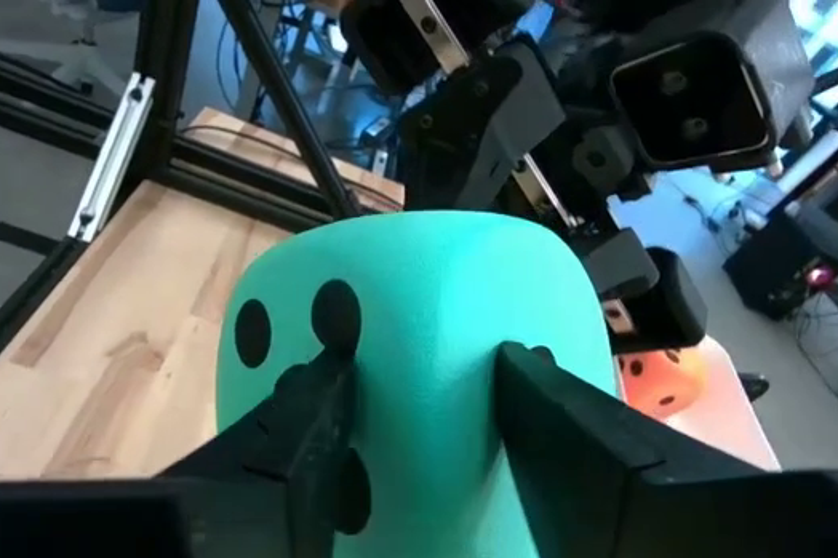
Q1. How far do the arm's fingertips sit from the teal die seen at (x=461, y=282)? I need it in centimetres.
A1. 2 cm

